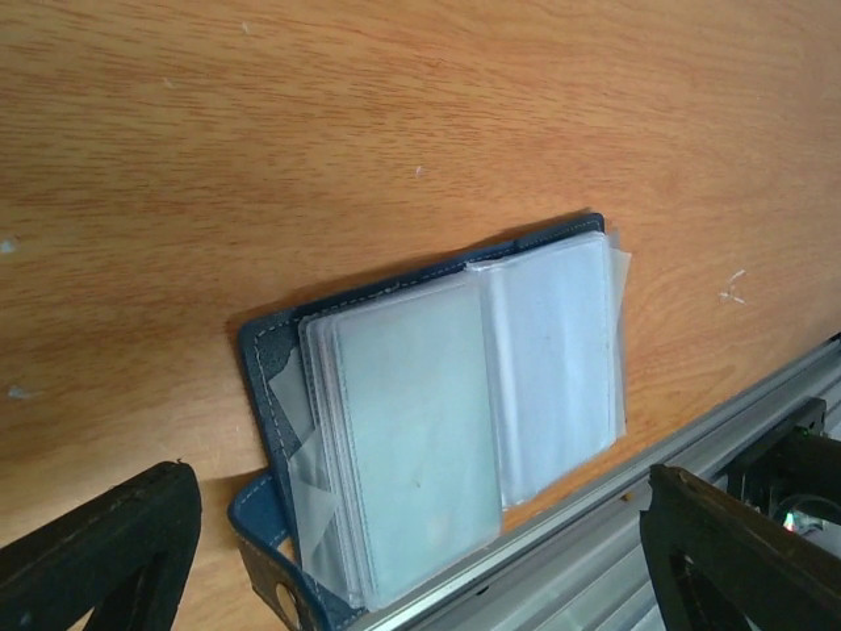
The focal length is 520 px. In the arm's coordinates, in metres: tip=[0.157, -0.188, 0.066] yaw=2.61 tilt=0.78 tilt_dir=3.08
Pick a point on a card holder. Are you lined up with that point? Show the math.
Card holder: pixel (270, 345)
Going straight down, the gripper lands at: (291, 421)
Error right in the image: about -0.004 m
Error up in the image: about 0.021 m
Image right, in the arm's axes = (cos(yaw), sin(yaw)) = (cos(2.61), sin(2.61)) = (-0.862, 0.507)
Image up, in the arm's axes = (-sin(yaw), cos(yaw)) = (-0.507, -0.862)
Move = error right * image right + error up * image up = -0.004 * (-0.862, 0.507) + 0.021 * (-0.507, -0.862) = (-0.007, -0.020) m
Target = tip + move = (0.157, -0.188) + (-0.007, -0.020) = (0.150, -0.208) m
Length of the move = sqrt((-0.007)^2 + (-0.020)^2) = 0.021 m
Lined up (within 0.02 m)? 0.021 >= 0.02, so no
